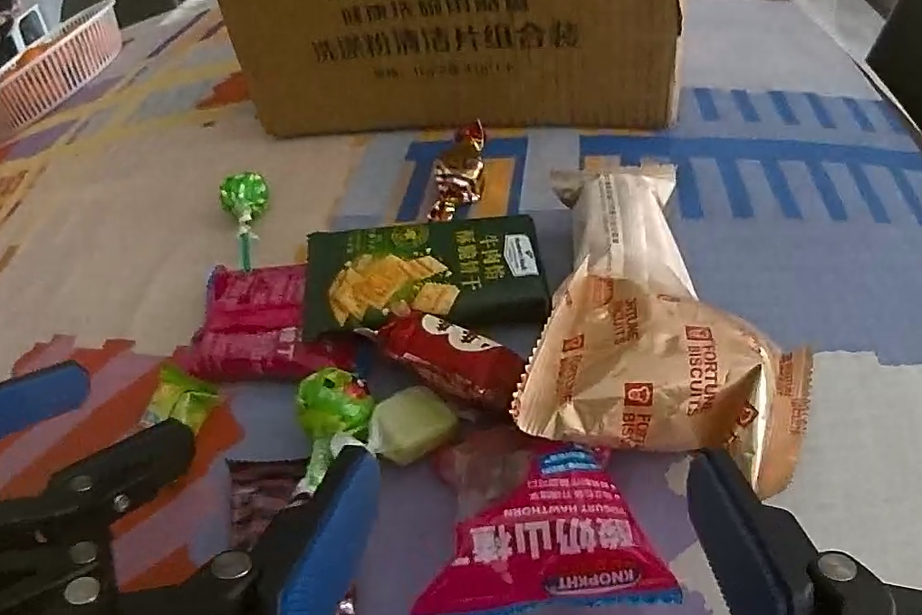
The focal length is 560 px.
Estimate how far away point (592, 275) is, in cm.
18.0
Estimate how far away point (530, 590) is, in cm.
10.7
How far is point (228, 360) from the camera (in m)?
0.182
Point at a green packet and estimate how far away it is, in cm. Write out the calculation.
Pixel: (472, 273)
Opposite edges: (306, 285), (540, 267)
Size in pixels = √((540 - 306)² + (285 - 267)²) = 235 px
True size ≈ 8.6 cm
Depth = focal length · true size / size in pixels = 560 · 8.6 / 235 = 20.5 cm
